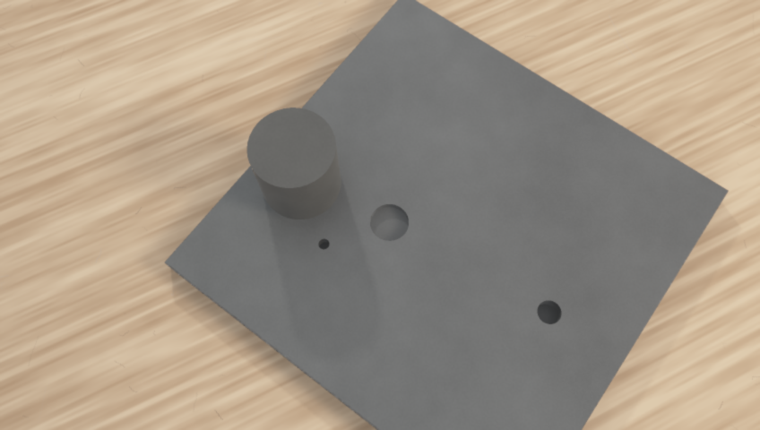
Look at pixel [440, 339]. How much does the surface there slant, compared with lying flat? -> 0°
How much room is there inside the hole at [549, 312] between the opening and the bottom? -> 0.8 cm
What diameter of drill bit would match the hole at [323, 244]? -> 0.5 cm
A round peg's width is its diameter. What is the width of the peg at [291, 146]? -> 3.6 cm
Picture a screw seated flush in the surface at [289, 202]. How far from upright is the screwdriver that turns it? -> 90°
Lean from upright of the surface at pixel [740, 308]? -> 90°
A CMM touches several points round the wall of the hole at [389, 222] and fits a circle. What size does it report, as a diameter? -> 1.7 cm
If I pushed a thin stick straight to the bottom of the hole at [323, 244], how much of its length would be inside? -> 0.5 cm
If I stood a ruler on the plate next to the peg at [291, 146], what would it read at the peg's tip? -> 3.6 cm
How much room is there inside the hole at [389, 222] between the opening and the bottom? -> 0.4 cm
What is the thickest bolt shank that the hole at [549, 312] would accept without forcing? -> 1.0 cm
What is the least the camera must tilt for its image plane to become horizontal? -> 20°
